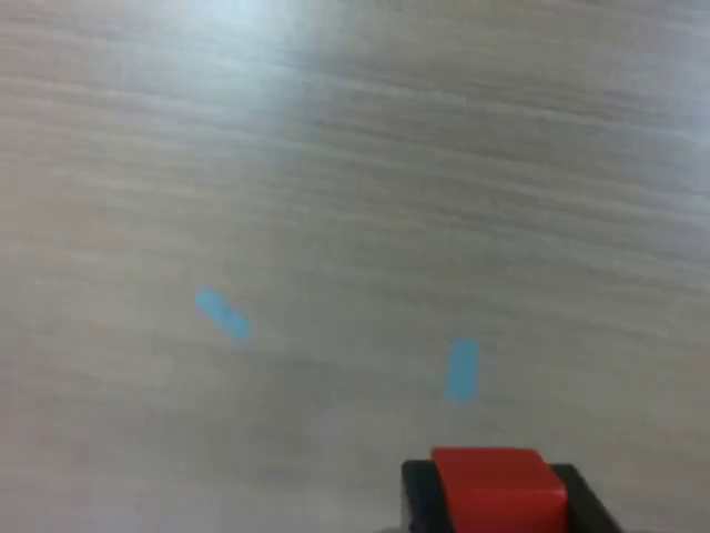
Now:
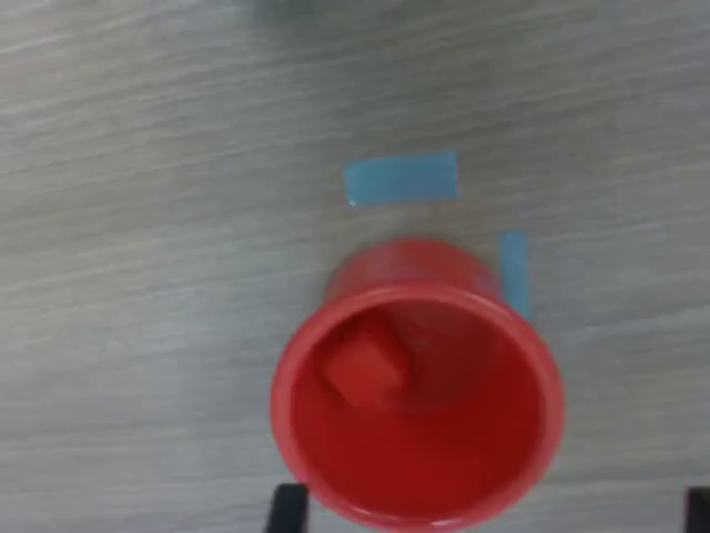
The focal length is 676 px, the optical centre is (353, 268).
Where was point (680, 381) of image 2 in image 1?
out of view
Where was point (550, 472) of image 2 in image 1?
out of view
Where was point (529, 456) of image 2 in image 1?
out of view
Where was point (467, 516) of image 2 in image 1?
out of view
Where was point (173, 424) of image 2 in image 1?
out of view
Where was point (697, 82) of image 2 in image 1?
out of view
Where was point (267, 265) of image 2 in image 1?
out of view
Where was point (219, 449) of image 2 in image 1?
out of view
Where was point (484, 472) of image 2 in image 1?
out of view
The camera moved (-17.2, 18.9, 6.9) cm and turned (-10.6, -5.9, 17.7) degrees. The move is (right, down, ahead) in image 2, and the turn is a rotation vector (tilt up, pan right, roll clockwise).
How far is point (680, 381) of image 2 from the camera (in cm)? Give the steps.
Same point in image 1: out of view, so can't triangulate
Estimated depth ≈ 29.1 cm
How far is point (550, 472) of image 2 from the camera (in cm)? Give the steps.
Same point in image 1: out of view, so can't triangulate
Estimated depth ≈ 31.3 cm
